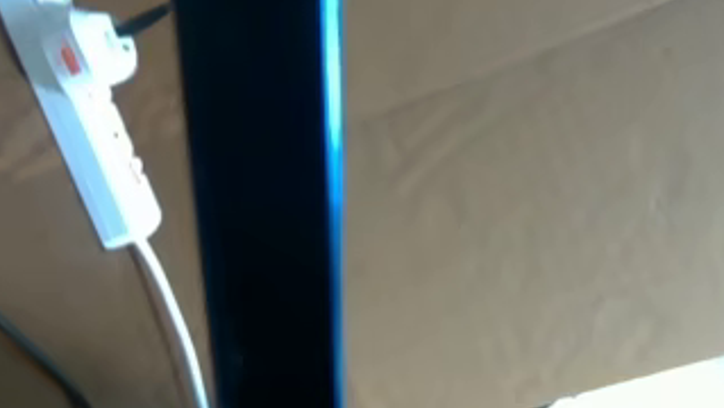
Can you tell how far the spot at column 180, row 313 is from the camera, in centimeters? Maybe 57.1 centimeters.
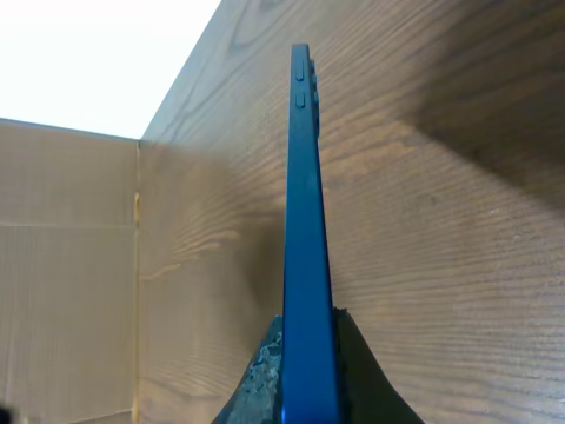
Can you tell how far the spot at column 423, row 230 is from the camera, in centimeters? Maybe 23.2 centimeters.
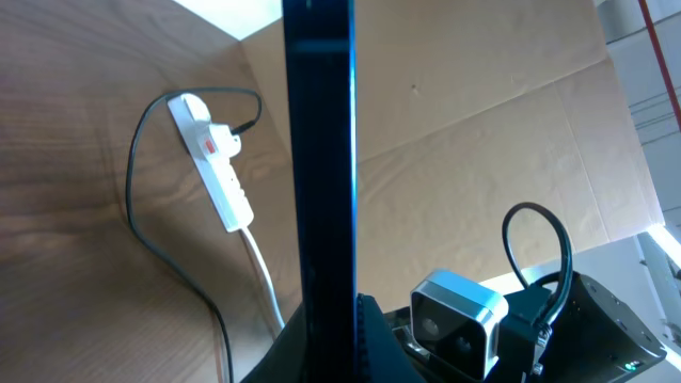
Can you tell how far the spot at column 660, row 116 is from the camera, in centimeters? Maybe 305.0 centimeters.
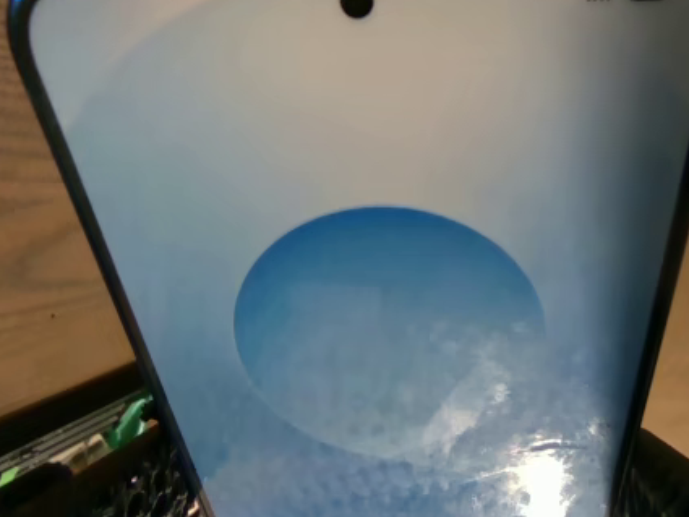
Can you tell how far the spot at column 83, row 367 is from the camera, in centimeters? Maybe 35.6 centimeters.
